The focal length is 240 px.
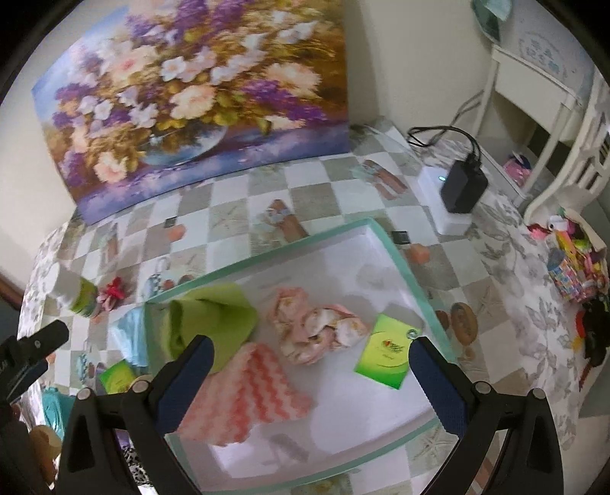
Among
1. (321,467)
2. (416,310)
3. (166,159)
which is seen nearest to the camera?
(321,467)

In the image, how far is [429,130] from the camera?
1.352 feet

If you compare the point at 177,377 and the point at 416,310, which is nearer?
the point at 177,377

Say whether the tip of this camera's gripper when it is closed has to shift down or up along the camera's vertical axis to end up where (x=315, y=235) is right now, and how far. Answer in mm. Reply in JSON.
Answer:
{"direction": "up", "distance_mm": 72}

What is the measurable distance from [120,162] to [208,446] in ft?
1.516

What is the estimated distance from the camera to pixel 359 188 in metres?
0.325

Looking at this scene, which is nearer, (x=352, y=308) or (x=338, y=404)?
(x=338, y=404)

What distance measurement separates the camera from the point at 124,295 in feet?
0.871

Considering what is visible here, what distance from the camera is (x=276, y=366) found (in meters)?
0.213

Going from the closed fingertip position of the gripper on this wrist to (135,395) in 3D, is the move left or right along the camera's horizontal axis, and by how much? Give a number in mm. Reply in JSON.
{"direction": "left", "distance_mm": 61}

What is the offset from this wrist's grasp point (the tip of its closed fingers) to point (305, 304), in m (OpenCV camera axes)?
(-0.004, -0.003, 0.085)

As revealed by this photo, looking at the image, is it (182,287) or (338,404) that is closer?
(338,404)

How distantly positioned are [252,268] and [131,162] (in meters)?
0.319

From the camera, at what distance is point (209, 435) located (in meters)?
0.158

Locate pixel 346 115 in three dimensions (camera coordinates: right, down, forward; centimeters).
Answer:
(6.2, -25.0, 32.1)

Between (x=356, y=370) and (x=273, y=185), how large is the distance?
0.918ft

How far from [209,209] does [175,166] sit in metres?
0.118

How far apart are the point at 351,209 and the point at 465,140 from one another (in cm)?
41.7

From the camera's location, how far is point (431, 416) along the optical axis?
177 millimetres

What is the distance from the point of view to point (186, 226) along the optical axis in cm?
31.5

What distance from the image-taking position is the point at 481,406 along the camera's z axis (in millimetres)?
51

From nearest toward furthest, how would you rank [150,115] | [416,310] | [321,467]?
[321,467] → [416,310] → [150,115]

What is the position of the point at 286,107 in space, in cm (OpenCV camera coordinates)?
(-3.4, -24.9, 30.0)

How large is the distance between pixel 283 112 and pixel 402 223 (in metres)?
0.246

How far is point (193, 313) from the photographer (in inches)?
7.56

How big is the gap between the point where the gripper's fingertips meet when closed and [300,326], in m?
0.082

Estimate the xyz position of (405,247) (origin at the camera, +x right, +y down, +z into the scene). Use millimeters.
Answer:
(122, -26, 278)
